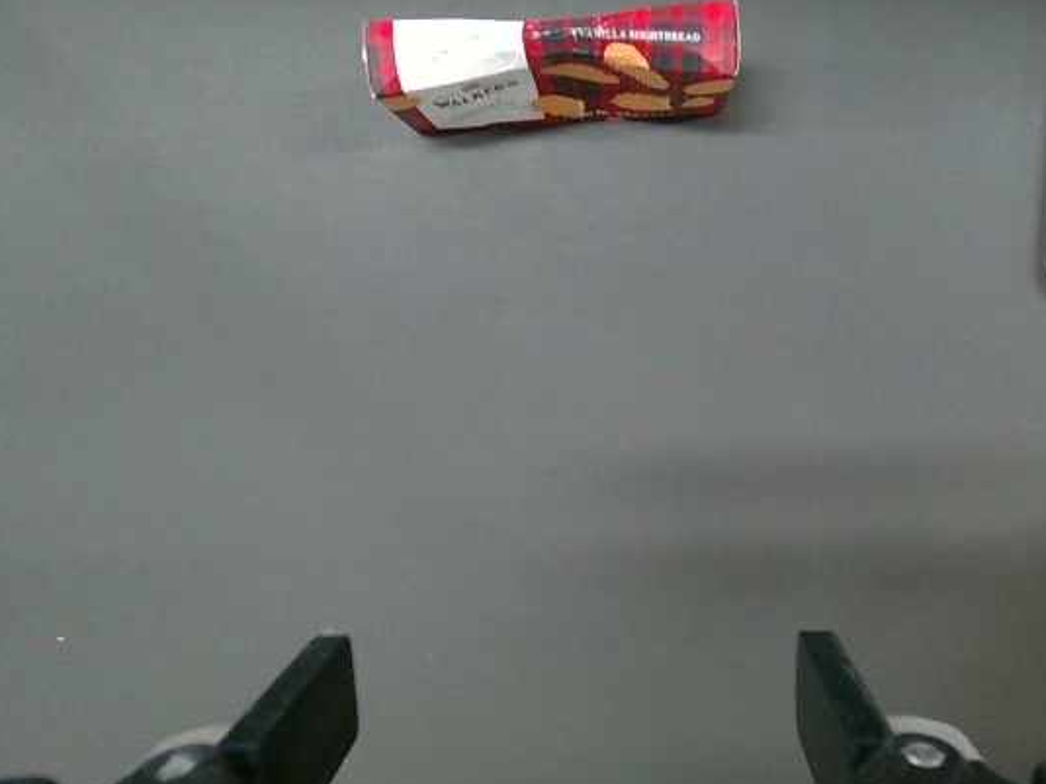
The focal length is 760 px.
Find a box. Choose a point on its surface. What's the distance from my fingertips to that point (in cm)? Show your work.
Where the fingertips would meet: pixel (568, 640), depth ≈ 16.3 cm
Box: pixel (552, 67), depth ≈ 43.0 cm
Ahead = object depth − fingertip depth = 43.0 − 16.3 = 26.7 cm
Right of the fingertips ≈ -2.9 cm
Down from the fingertips ≈ -24.0 cm
Total distance = √(ahead² + right² + down²) = √(26.7² + (-2.9)² + (-24.0)²) = 36.0 cm
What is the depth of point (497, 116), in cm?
50.0
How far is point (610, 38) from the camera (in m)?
0.415
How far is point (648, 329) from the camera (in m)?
0.549
